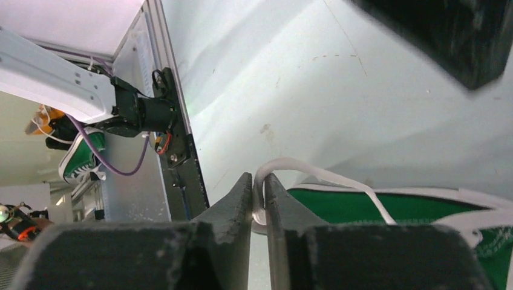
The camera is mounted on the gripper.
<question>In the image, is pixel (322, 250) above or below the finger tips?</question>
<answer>Below.</answer>
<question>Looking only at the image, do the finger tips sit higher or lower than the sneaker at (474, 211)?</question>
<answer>Higher.</answer>
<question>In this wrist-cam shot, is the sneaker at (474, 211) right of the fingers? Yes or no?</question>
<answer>Yes.</answer>
